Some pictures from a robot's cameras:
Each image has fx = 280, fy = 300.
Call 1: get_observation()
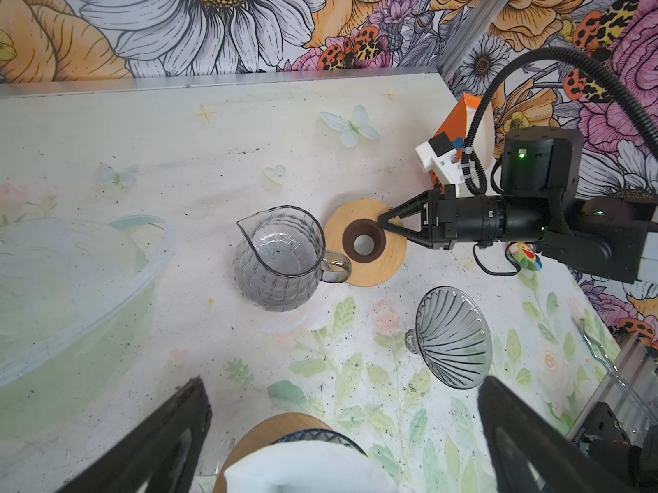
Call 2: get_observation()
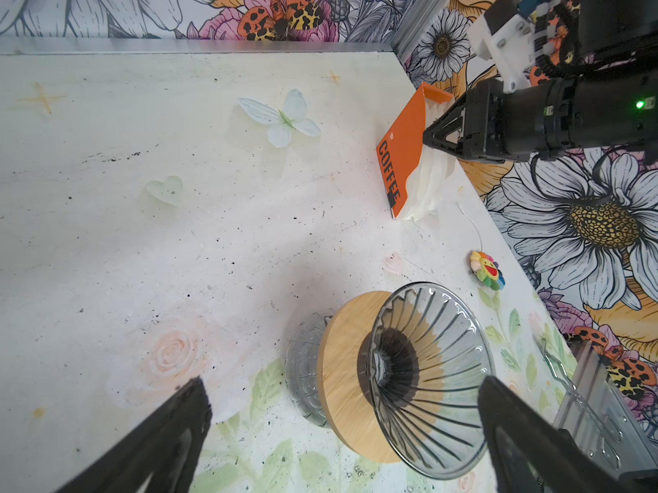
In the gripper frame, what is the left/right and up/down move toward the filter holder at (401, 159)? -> right 3.5 inches, up 0.1 inches
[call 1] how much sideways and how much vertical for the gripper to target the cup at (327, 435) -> left 0.3 inches, down 2.7 inches
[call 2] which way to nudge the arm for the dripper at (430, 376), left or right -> right
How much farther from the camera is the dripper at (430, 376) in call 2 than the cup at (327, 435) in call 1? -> 3.2 inches
